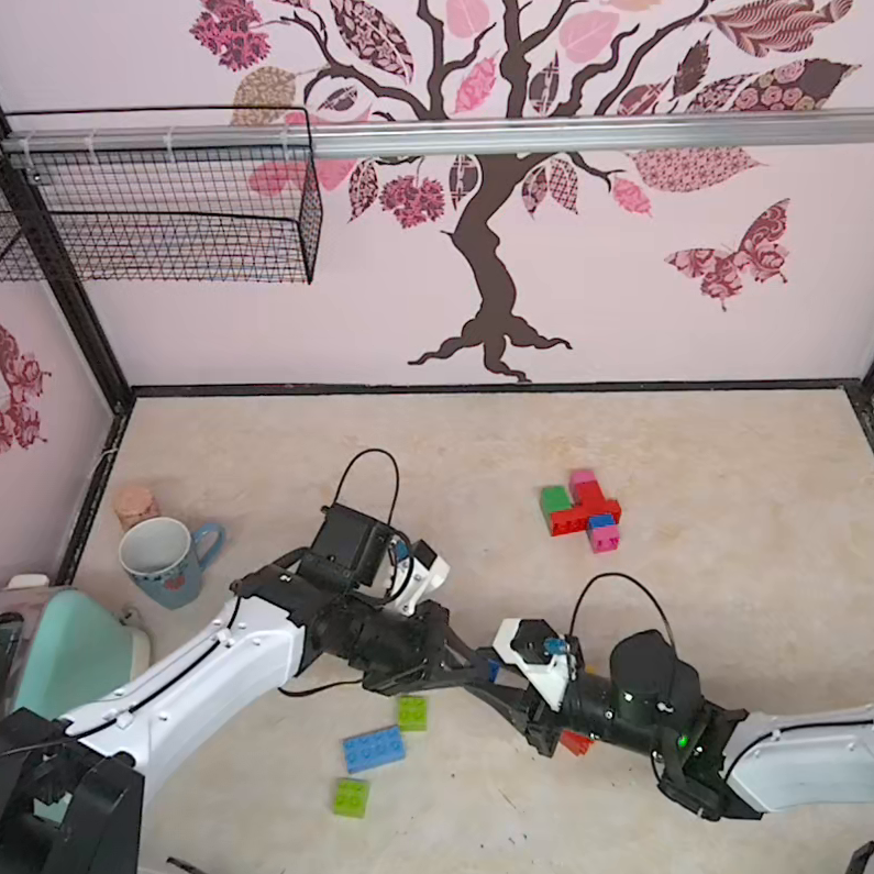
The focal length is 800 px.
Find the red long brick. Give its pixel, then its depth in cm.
(563, 522), 106.1 cm
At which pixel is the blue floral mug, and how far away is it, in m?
(162, 557), 0.979 m
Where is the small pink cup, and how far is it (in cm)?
(133, 505), 95.6 cm
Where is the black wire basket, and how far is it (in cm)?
(115, 184), 94.0 cm
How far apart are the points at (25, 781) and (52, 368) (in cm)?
75.9
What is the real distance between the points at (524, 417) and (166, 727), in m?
0.819
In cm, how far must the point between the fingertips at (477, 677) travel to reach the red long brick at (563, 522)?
31.6
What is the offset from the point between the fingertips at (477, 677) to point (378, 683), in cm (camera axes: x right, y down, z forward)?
-9.4, -0.7, -4.5
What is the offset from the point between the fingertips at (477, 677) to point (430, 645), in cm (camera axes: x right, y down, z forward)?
-4.4, -5.1, -8.3
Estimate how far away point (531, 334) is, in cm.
122.2
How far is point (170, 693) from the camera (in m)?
0.501
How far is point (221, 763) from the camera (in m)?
0.870
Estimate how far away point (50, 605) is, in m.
0.795
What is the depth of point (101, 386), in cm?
121.3
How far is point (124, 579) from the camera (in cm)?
92.6
